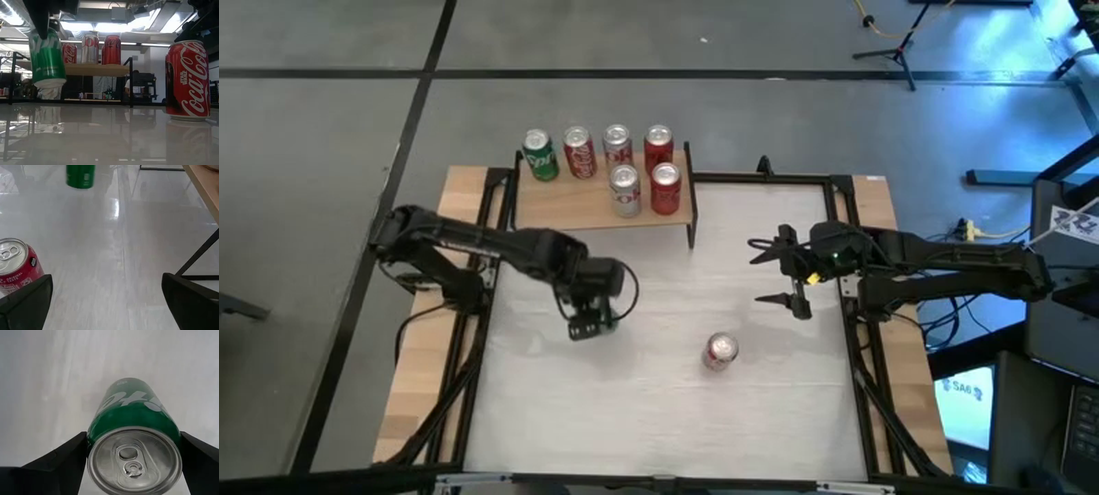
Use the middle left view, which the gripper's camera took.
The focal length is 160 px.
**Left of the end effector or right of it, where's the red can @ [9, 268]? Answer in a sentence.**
Aligning the TCP with the red can @ [9, 268] requires a shift to the left.

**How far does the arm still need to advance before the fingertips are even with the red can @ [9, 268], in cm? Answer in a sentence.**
The forward offset of the red can @ [9, 268] from the gripper's fingertips along the approach axis is 7.7 cm.

